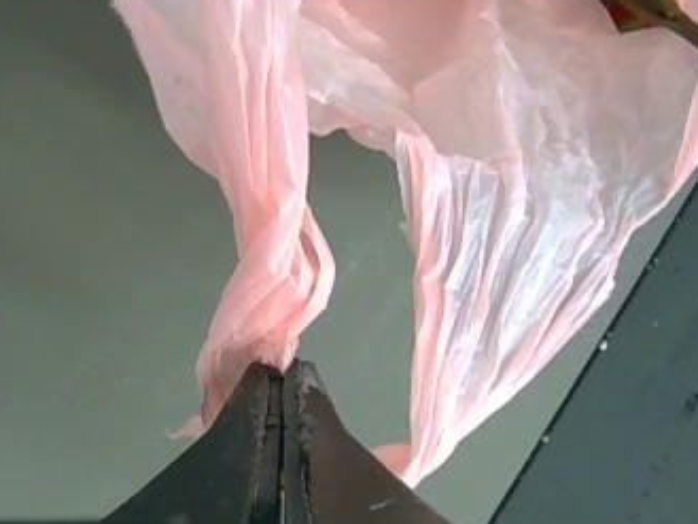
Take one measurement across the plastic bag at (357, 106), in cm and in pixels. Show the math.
Physical span ~ 13.0 cm
Edge pixels: (115, 4), (636, 225)
Span in pixels = sqrt((636 - 115)**2 + (225 - 4)**2) = 566 px
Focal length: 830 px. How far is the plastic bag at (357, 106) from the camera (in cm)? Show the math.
Distance = focal length * physical span / span in pixels = 830 * 13.0 / 566 = 19.1 cm
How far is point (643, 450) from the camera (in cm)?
39.1
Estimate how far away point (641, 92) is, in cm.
21.7
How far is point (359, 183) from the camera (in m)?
0.342
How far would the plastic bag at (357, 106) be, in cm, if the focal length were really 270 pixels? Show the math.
Distance = focal length * physical span / span in pixels = 270 * 13.0 / 566 = 6.2 cm
